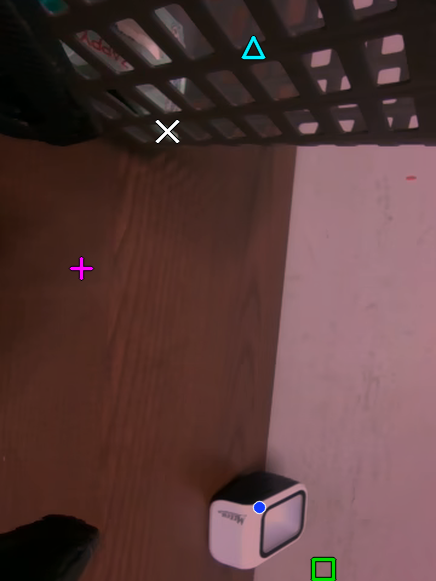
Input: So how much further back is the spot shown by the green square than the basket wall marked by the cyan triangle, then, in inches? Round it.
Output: 15
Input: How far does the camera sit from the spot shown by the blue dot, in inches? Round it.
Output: 17
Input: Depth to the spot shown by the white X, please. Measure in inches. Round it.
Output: 11
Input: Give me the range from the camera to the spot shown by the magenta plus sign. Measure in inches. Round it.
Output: 12
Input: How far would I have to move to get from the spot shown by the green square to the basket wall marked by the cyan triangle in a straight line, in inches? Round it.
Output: 25
